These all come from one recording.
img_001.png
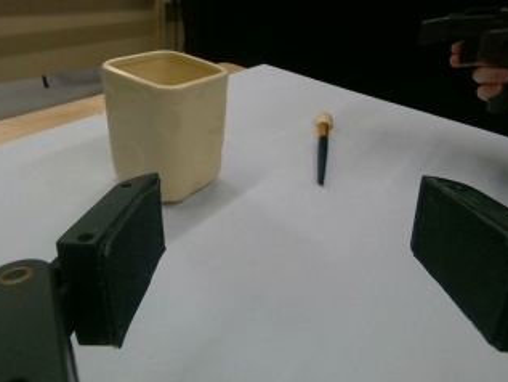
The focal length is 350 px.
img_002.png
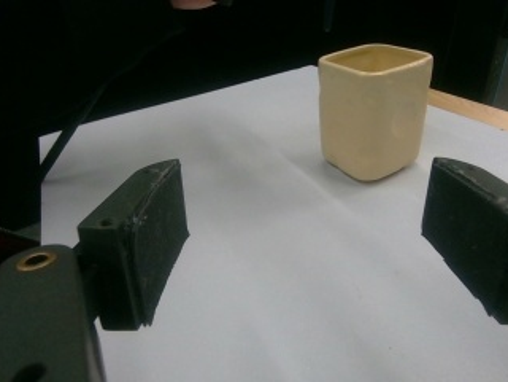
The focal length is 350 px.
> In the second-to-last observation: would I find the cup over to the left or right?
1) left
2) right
1)
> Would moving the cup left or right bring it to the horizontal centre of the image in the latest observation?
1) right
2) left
2)
